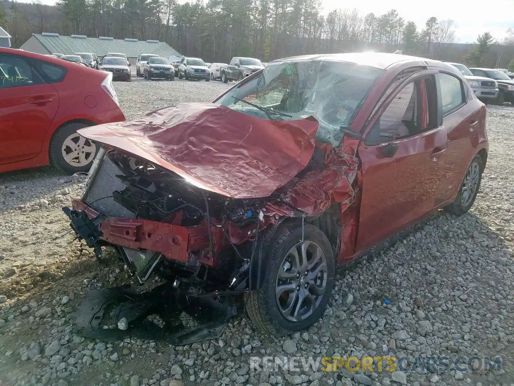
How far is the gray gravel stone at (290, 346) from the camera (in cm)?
271.7
